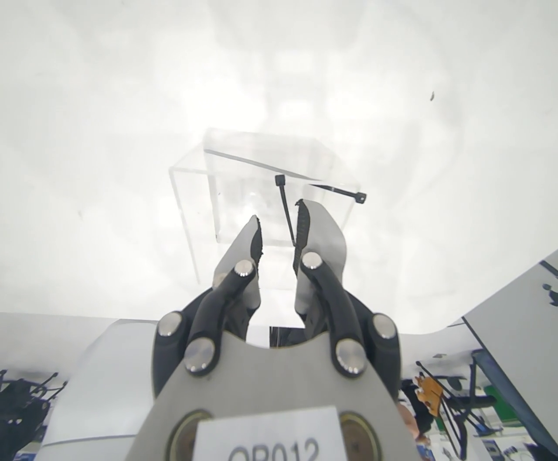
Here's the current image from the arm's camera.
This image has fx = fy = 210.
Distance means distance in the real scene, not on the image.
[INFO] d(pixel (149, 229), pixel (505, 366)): 45.1 inches
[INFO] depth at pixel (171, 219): 6.3 inches
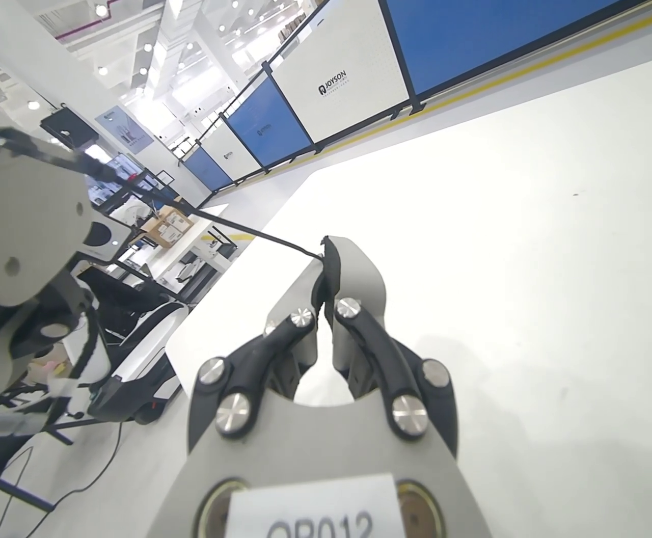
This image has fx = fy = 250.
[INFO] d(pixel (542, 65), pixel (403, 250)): 82.1 inches
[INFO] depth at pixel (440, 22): 64.3 inches
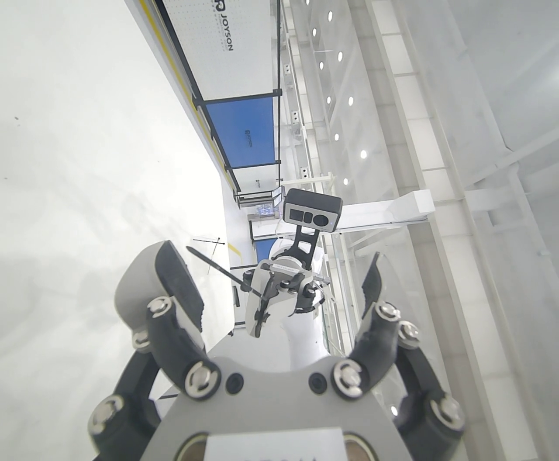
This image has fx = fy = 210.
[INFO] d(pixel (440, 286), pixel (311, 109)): 208.1 inches
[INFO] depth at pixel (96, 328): 7.4 inches
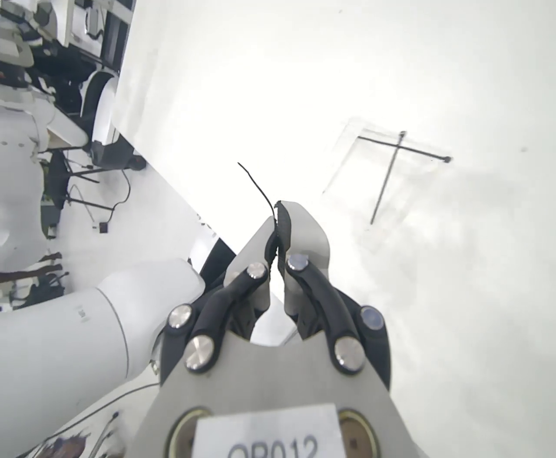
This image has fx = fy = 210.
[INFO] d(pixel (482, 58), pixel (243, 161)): 11.2 inches
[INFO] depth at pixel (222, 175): 13.5 inches
